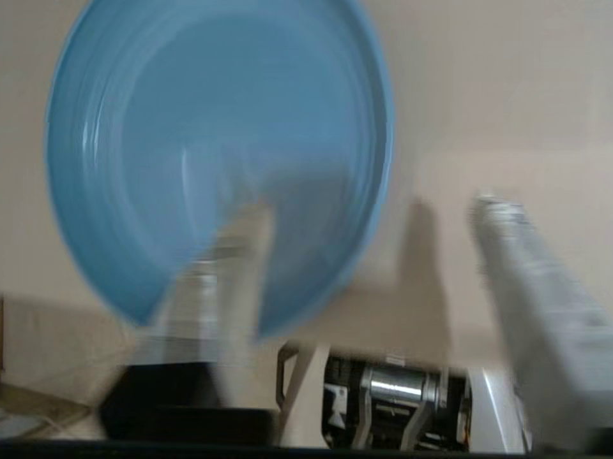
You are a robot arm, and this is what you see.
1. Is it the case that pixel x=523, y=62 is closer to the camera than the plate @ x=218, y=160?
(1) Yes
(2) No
1
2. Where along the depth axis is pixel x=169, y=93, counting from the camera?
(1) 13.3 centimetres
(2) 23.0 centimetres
2
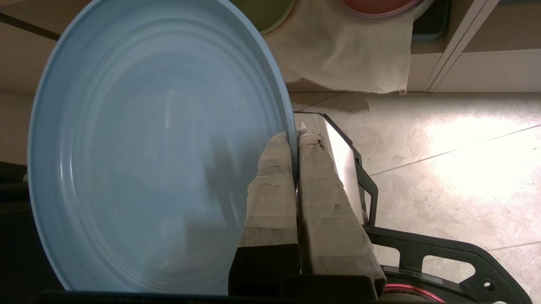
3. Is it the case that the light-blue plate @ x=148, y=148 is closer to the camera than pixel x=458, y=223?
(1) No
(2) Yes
2
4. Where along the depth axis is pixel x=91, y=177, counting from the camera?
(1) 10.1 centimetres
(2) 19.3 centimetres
2
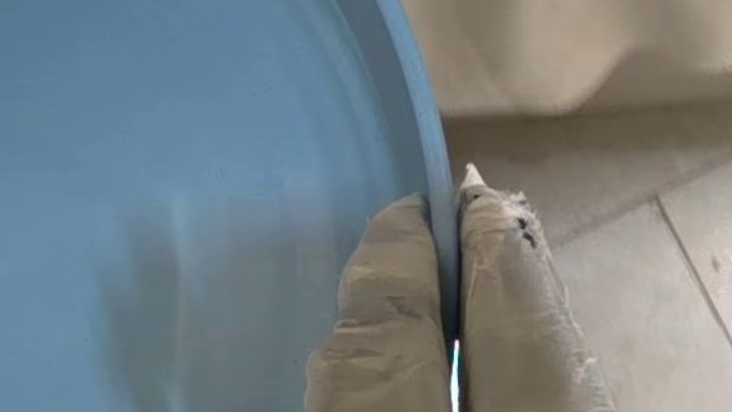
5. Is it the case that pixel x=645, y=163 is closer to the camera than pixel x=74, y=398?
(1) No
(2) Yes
1
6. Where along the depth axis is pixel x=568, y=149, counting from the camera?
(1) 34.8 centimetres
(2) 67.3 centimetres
2
